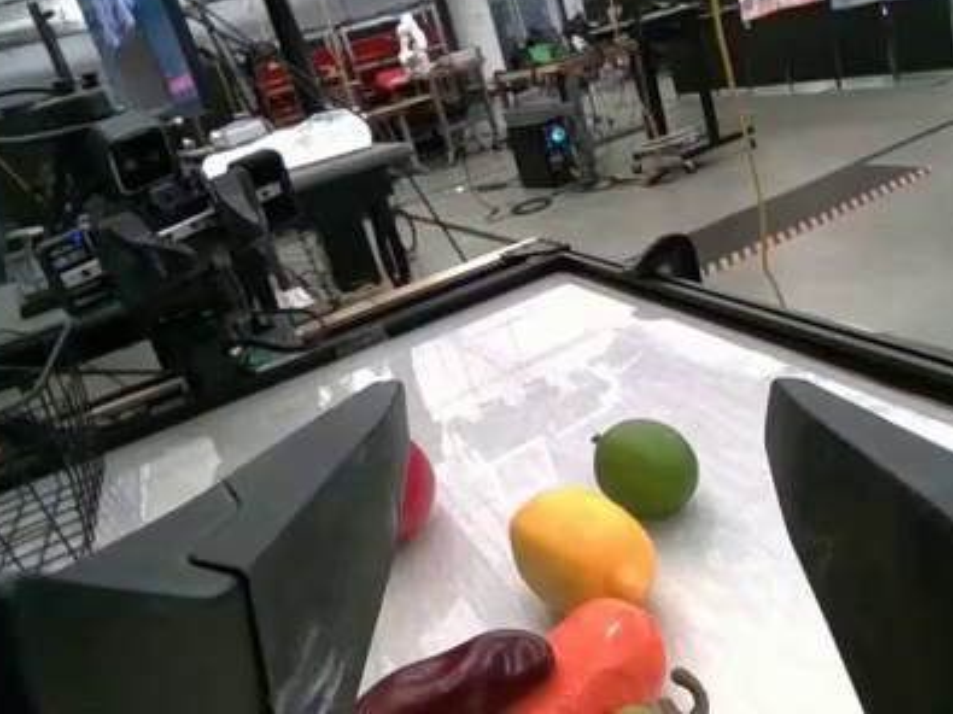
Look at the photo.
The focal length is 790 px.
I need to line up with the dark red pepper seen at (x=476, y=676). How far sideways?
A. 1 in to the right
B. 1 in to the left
B

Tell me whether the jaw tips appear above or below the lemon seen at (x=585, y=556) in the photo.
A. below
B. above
B

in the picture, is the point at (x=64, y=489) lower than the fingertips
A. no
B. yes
B

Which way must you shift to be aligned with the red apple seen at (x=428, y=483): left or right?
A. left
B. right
A

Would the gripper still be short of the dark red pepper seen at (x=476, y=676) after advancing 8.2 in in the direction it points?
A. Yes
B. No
B

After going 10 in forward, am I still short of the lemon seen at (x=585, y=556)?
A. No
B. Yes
A

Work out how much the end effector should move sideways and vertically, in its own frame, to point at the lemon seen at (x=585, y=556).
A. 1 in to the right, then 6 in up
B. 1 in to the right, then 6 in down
B

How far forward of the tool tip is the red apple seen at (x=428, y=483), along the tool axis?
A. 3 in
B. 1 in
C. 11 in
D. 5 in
C

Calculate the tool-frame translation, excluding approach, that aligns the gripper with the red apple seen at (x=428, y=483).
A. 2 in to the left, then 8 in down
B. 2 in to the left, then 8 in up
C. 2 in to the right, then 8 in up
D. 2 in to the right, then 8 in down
A

